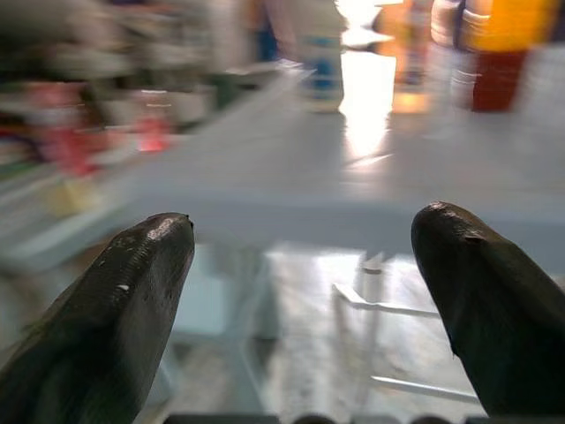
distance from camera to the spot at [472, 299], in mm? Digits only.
75
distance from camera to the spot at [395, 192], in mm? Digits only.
224
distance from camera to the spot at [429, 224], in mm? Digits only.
94
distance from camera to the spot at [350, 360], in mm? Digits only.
963
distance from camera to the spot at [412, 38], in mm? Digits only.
341
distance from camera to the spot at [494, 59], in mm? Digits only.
349
